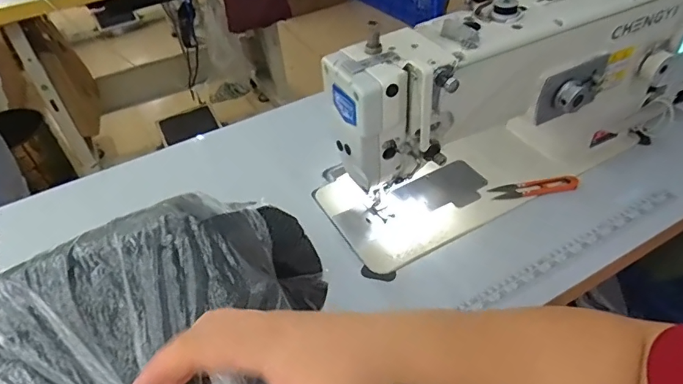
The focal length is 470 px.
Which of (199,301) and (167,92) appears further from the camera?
(167,92)

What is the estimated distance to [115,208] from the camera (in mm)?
692

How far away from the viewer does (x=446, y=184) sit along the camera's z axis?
2.157 feet

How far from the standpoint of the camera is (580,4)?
52.6cm

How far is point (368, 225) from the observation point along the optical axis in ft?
2.01

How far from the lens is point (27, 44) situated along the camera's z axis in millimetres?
1432

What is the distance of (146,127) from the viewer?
2222 millimetres

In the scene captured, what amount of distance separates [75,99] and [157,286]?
153.3 centimetres

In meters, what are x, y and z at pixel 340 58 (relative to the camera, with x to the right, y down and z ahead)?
(-0.001, -0.134, 0.471)

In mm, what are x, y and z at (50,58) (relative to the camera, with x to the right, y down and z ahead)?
(-929, -426, 1495)

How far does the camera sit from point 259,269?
405mm

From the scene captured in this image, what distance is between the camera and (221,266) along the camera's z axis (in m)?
0.37

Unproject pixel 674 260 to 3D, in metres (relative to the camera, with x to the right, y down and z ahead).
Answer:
(0.494, 0.101, 0.695)

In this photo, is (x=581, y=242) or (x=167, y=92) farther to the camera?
(x=167, y=92)

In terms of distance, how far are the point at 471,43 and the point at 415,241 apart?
24.5cm

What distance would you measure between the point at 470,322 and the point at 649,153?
55.5cm

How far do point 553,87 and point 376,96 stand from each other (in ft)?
0.80

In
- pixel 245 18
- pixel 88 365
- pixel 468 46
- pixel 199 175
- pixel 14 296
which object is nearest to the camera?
pixel 88 365

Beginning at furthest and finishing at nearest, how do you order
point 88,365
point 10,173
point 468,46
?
point 10,173 > point 468,46 > point 88,365

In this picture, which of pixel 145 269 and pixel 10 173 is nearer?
pixel 145 269

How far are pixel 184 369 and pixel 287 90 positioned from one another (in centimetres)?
172.8

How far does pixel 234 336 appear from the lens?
0.26 m

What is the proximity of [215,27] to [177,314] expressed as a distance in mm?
1466
